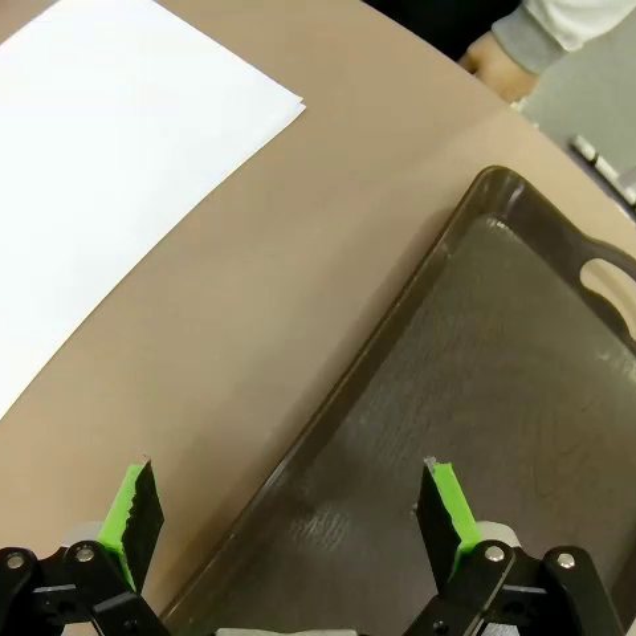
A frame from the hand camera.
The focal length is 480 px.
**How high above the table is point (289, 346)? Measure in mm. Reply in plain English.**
It's 0 millimeters up.

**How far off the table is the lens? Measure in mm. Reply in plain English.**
The camera is at 254 millimeters.

